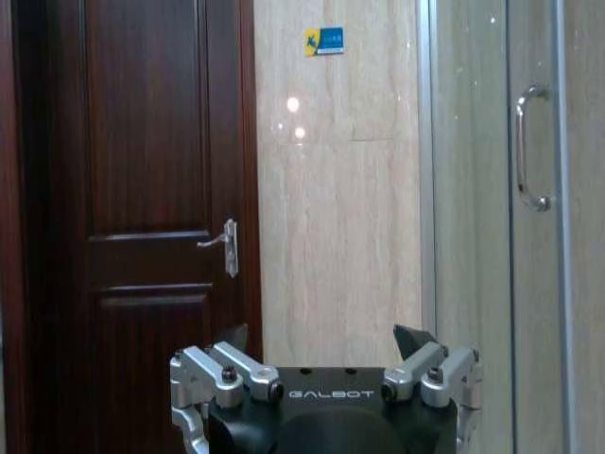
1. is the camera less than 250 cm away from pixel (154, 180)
Yes.
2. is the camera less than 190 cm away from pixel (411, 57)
Yes.
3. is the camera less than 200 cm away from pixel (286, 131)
Yes.
